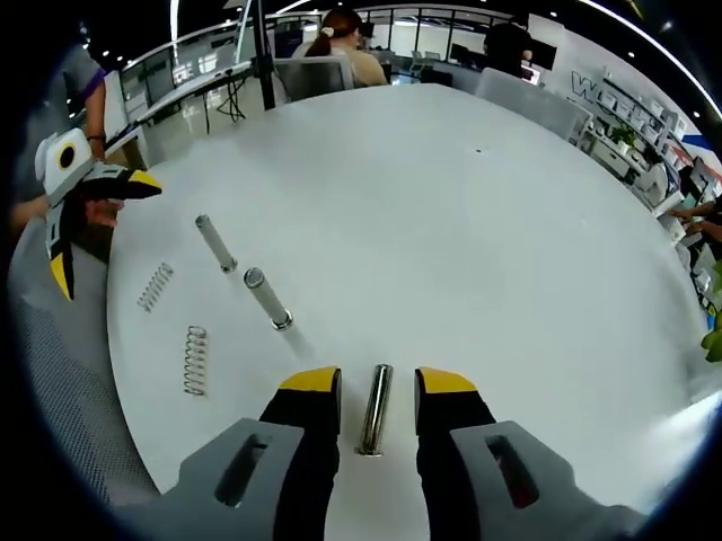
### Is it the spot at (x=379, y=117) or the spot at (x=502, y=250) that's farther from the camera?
The spot at (x=379, y=117)

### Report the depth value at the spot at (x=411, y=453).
0.108 metres

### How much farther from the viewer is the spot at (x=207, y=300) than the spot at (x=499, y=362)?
0.022 metres

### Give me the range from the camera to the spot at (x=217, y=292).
0.171 metres

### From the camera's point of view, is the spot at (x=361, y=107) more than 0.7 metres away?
No

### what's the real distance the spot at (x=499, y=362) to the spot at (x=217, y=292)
0.228 metres

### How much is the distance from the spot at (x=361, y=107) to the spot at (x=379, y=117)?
0.094 metres

